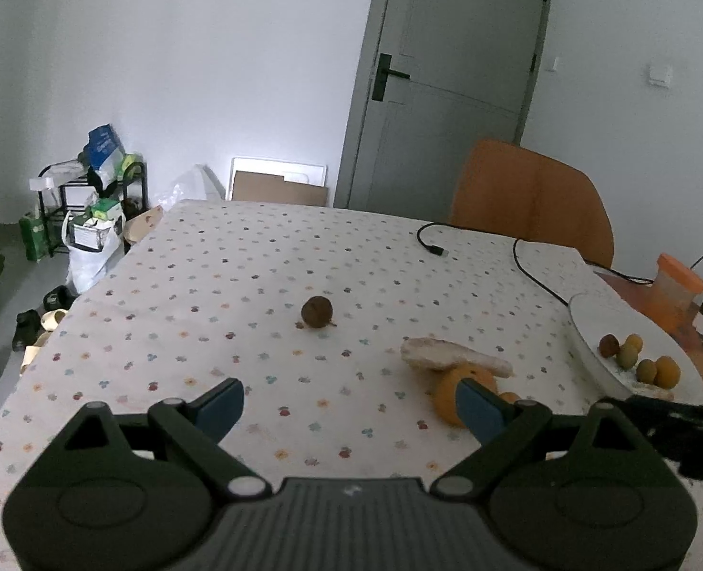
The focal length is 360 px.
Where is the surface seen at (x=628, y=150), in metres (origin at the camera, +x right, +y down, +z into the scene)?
(0.946, -0.476, 0.879)

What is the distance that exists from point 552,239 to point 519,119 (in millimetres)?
1106

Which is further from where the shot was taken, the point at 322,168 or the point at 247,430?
the point at 322,168

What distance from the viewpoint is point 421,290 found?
357 mm

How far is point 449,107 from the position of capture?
4.850 ft

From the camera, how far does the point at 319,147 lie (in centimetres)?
156.3

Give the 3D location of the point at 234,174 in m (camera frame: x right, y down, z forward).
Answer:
(-0.542, -0.518, 1.537)

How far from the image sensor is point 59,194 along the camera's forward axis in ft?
4.647

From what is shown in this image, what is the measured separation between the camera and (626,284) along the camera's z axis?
0.538 metres

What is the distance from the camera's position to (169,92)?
4.415 ft

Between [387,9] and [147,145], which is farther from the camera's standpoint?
[147,145]

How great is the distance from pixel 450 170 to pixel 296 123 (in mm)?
771

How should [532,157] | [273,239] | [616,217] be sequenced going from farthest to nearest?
1. [616,217]
2. [532,157]
3. [273,239]

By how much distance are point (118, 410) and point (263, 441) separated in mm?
95

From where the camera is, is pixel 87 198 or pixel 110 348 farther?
pixel 87 198

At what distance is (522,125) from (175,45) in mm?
1724

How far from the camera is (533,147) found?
4.771 ft

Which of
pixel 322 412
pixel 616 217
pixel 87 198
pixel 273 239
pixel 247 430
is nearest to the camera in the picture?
pixel 247 430

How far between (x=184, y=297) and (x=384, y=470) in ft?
0.699

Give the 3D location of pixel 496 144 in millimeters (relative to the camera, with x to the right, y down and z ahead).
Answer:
(319, -314, 698)

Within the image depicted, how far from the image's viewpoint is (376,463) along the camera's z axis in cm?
18.3

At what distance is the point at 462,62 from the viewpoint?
53.72 inches

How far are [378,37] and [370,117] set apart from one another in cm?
38.8
